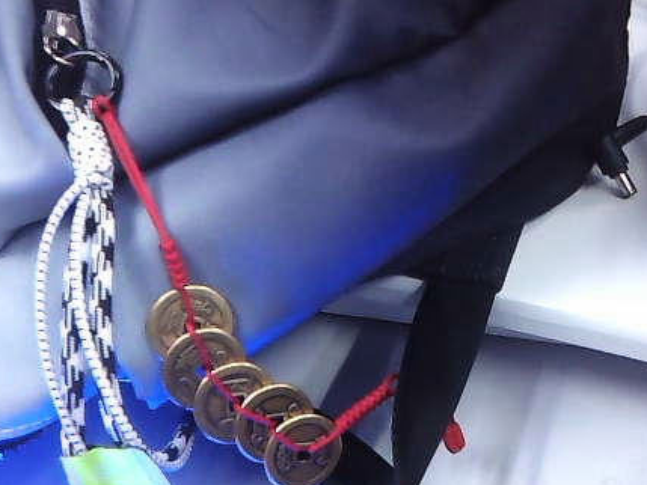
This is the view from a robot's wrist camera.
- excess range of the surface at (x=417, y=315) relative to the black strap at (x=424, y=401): 34 millimetres
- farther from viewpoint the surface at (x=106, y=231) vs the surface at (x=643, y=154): the surface at (x=643, y=154)
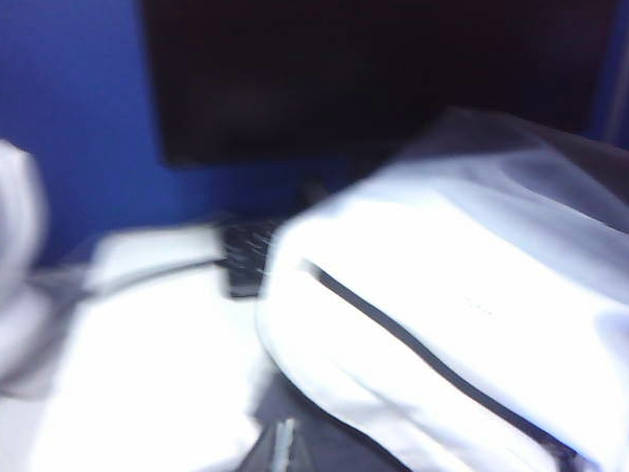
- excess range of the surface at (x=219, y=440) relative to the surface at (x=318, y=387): 63 millimetres
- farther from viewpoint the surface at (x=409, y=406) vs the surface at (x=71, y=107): the surface at (x=71, y=107)
